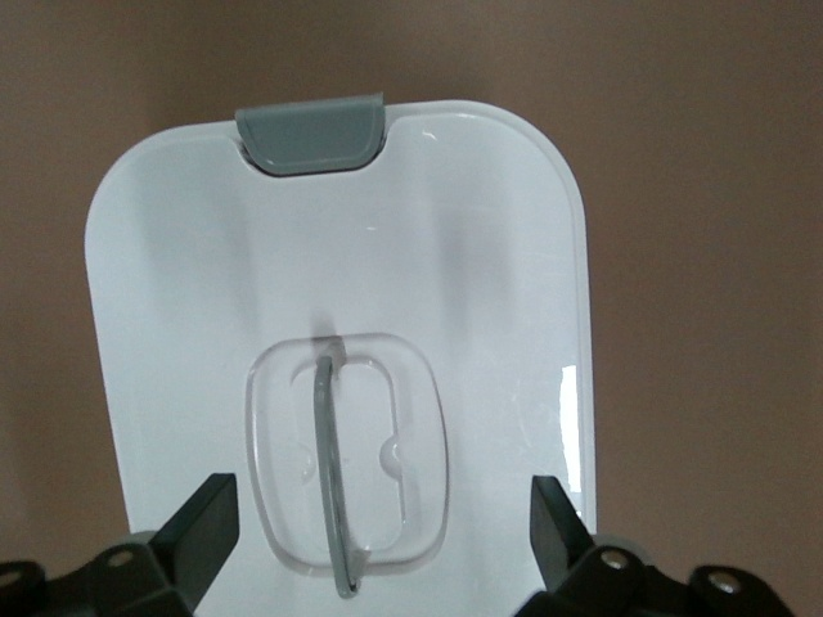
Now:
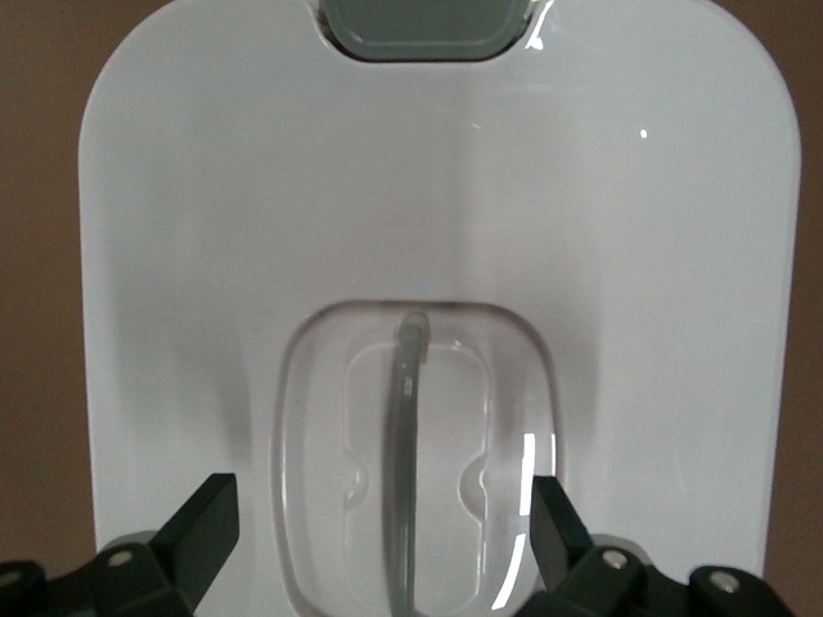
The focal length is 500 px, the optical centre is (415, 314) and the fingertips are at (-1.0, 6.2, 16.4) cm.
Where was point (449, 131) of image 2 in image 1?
[340, 219]
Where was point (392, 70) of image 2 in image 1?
[296, 181]
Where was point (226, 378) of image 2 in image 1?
[209, 401]
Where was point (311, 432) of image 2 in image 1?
[273, 432]
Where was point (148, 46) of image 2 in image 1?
[127, 176]
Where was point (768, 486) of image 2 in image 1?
[587, 439]
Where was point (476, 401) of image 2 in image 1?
[384, 400]
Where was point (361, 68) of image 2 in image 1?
[275, 182]
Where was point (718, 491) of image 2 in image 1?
[553, 445]
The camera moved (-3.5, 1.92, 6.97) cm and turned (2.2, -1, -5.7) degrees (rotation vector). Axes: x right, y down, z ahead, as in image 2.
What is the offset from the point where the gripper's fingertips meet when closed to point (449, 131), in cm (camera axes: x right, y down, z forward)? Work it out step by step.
Match in image 1: (340, 219)
Lens distortion: small
Corrected for the turn = (340, 219) rotated by (-2.2, 1, 5.7) degrees = (358, 232)
Parallax in y = 232 − 131 = 101 px
Pixels from centre = 232 − 314 = -82 px
Depth = (focal length × move down − pixels from centre × move ahead) ÷ parallax = (500 × 1.92 − (-82) × 6.97) ÷ 101 = (960 − (-571.54)) ÷ 101 = 1531.54 ÷ 101 = 15.2 cm
Right of the camera = (x − centre x) × depth ÷ focal length = (449 − 415) × 15.2 ÷ 500 = 1.0 cm
Down from the camera = (y − centre y) × depth ÷ focal length = (131 − 314) × 15.2 ÷ 500 = -5.6 cm
Offset = (right, down, depth) − fingertips = (1.0, -5.6, 15.2) − (-1.0, 6.2, 16.4) = (2.0, -11.8, -1.2) cm
Between the fingers? no
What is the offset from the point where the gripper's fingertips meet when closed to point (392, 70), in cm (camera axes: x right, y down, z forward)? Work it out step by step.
Match in image 1: (296, 181)
Lens distortion: small
Corrected for the turn = (296, 181) rotated by (-2.2, 1, 5.7) degrees = (319, 191)
Parallax in y = 191 − 70 = 121 px
Pixels from centre = 191 − 314 = -123 px
Depth = (focal length × move down − pixels from centre × move ahead) ÷ parallax = (500 × 1.92 − (-123) × 6.97) ÷ 121 = (960 − (-857.31)) ÷ 121 = 1817.31 ÷ 121 = 15.0 cm
Right of the camera = (x − centre x) × depth ÷ focal length = (392 − 415) × 15.0 ÷ 500 = -0.7 cm
Down from the camera = (y − centre y) × depth ÷ focal length = (70 − 314) × 15.0 ÷ 500 = -7.3 cm
Offset = (right, down, depth) − fingertips = (-0.7, -7.3, 15.0) − (-1.0, 6.2, 16.4) = (0.3, -13.5, -1.4) cm
Between the fingers? no
